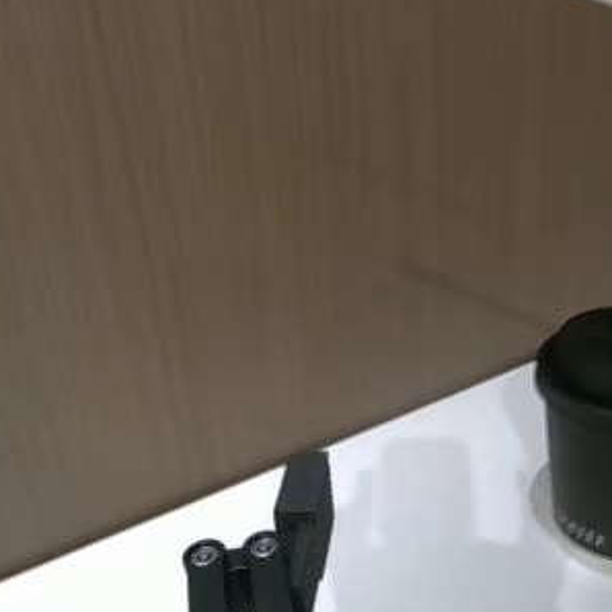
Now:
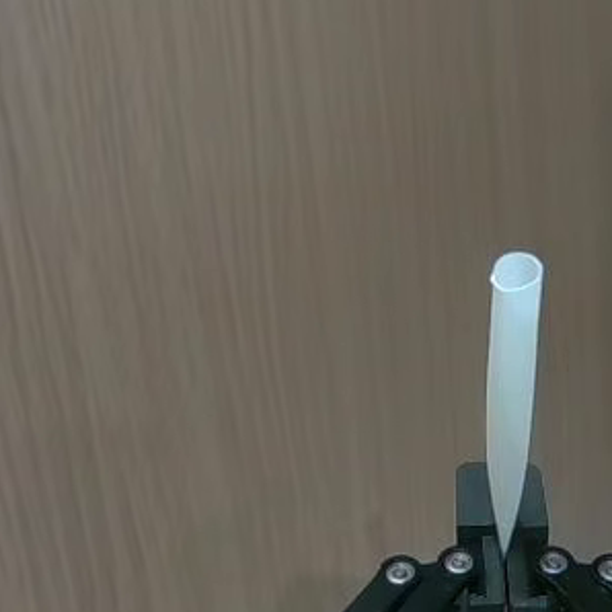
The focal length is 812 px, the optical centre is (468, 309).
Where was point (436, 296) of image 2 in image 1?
out of view
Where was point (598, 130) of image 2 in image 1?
out of view
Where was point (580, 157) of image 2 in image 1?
out of view
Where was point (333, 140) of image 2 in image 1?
out of view
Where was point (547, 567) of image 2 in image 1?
on the gripper
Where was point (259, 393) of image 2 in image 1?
out of view
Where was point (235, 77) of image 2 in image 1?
out of view
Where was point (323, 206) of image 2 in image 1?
out of view
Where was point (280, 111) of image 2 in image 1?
out of view
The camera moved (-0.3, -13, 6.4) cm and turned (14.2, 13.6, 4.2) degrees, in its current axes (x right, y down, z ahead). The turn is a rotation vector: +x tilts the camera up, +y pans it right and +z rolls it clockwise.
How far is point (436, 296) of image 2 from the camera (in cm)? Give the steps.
Same point in image 1: out of view, so can't triangulate
Estimated depth ≈ 43.6 cm
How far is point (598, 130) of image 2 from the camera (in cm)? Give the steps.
Same point in image 1: out of view, so can't triangulate
Estimated depth ≈ 53.7 cm
